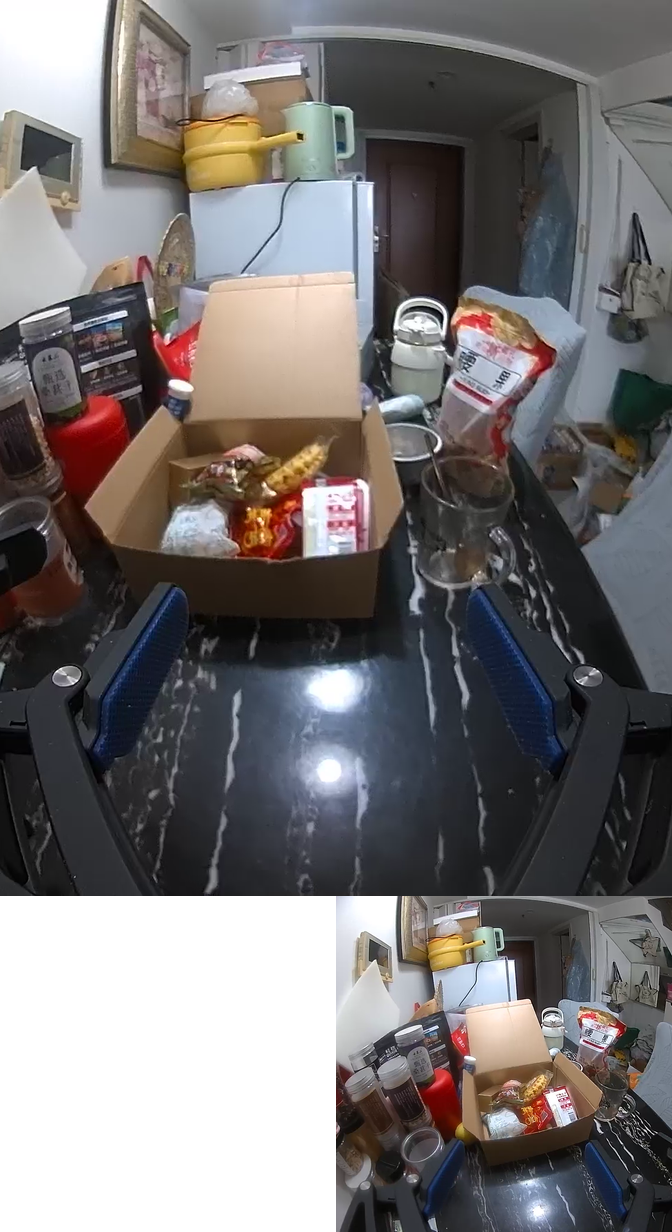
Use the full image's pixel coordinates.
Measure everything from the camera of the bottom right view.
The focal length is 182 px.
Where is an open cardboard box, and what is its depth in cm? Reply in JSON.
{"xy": [538, 1143], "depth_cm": 34.1}
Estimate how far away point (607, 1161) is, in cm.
8.8
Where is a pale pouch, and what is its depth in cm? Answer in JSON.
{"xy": [503, 1125], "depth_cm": 38.9}
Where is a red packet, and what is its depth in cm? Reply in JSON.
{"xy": [534, 1118], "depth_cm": 42.2}
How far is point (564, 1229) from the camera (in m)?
0.236
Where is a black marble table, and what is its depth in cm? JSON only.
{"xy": [530, 1211], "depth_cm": 27.3}
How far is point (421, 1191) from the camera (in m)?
0.067
